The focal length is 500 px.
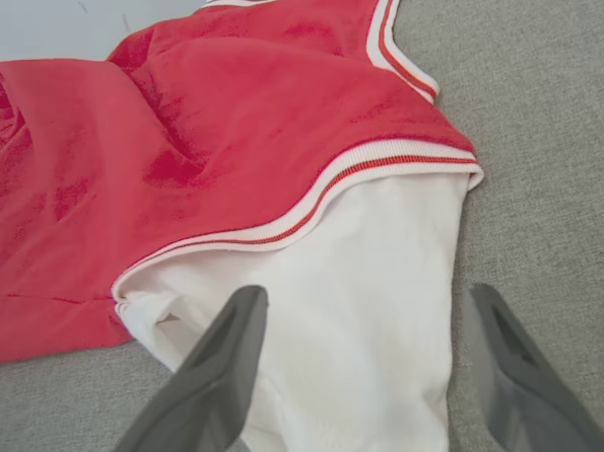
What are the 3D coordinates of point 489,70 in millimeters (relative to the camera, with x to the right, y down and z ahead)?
(82, -68, 217)

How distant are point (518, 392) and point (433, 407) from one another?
0.065 metres

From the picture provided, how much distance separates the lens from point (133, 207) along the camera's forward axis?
235mm

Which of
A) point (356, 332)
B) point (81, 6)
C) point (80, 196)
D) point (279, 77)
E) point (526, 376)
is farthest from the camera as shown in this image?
point (81, 6)

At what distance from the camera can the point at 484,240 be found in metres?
0.165

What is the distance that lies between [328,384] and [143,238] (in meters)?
0.115

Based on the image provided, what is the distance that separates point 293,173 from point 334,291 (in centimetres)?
6.4

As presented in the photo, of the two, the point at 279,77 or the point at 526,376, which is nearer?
the point at 526,376

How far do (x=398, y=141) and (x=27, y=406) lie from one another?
188mm

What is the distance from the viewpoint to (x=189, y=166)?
0.843 feet

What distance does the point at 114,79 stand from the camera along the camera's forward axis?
1.136 feet

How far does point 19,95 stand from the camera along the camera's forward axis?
0.368 meters

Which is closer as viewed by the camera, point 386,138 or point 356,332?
point 356,332

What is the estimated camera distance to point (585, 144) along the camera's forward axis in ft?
0.553

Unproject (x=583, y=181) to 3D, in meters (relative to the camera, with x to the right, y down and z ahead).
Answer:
(0.094, -0.016, 0.160)

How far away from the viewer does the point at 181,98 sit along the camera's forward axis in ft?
1.051

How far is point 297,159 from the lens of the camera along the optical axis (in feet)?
0.686

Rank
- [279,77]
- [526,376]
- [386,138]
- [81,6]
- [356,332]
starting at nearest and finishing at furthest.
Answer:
[526,376], [356,332], [386,138], [279,77], [81,6]

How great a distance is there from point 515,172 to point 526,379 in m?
0.117

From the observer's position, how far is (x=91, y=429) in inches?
7.70

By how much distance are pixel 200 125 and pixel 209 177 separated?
5.3 centimetres

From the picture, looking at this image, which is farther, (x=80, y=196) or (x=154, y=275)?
(x=80, y=196)

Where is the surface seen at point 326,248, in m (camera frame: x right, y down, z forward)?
(0.009, 0.008, 0.174)
